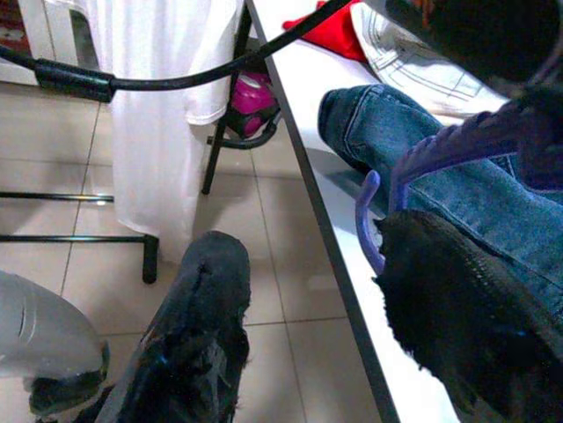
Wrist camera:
Prompt: How much distance lies between the white cloth at pixel (168, 106) and the tiled floor at pixel (291, 292), point to point, in millimetres? A rough figure will do.
Response: 645

Prompt: Taking depth into account, what's the distance between point (199, 286) and point (395, 53), in millimetres? A rough figure will do.
Response: 447

Prompt: Check whether the tiled floor at pixel (291, 292) lies at a greater depth than the white cloth at pixel (168, 106). Answer yes or no.
Response: yes

Prompt: Estimate, in the real 3D scene, the distance from point (312, 197) to point (466, 91). (in millimetres) A rough figure will do.
Response: 242

